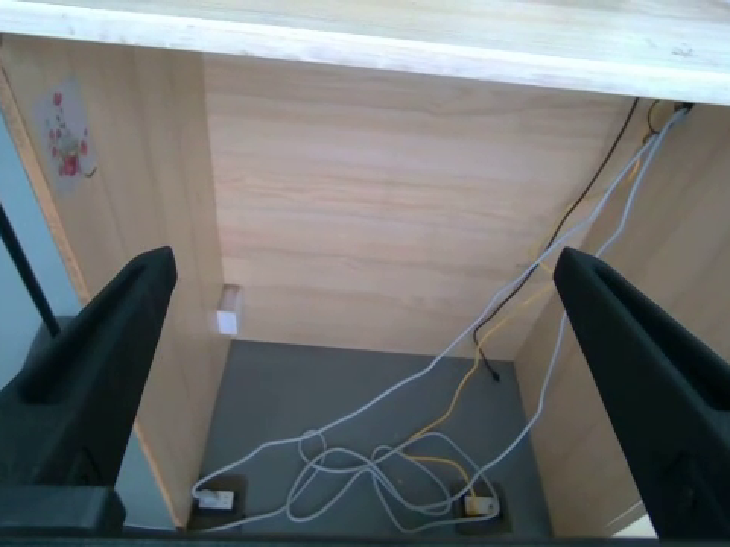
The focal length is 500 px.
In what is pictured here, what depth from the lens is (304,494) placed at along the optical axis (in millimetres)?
1098

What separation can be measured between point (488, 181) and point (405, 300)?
36.2 cm

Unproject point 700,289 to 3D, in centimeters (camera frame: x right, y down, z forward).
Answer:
(49.2, 2.4, 78.4)

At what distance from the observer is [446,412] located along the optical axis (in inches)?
49.66

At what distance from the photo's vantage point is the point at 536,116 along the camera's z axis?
0.89m

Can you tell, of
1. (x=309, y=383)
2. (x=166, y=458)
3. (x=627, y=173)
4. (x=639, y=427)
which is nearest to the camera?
(x=639, y=427)

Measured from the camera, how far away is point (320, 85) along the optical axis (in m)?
0.84

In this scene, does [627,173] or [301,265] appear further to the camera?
[301,265]

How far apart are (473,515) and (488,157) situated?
74.8 centimetres

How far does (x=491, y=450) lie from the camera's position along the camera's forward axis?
1214 millimetres

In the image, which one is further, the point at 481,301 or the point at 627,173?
the point at 481,301

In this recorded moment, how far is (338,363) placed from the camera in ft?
4.32

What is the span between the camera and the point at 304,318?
1265mm

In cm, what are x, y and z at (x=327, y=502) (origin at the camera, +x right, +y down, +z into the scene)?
(-7.9, 49.4, 109.4)

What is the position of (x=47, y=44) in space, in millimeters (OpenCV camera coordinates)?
(-219, -159, 345)

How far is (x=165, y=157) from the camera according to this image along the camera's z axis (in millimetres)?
668

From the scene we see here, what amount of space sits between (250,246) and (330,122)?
34.2 cm

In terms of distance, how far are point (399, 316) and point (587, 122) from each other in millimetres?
592

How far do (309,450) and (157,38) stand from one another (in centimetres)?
104.9

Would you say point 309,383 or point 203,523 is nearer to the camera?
point 203,523

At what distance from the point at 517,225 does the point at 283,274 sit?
20.11 inches

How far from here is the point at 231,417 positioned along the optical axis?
1192 mm

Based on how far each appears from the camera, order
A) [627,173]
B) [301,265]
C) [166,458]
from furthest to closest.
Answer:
[301,265]
[627,173]
[166,458]
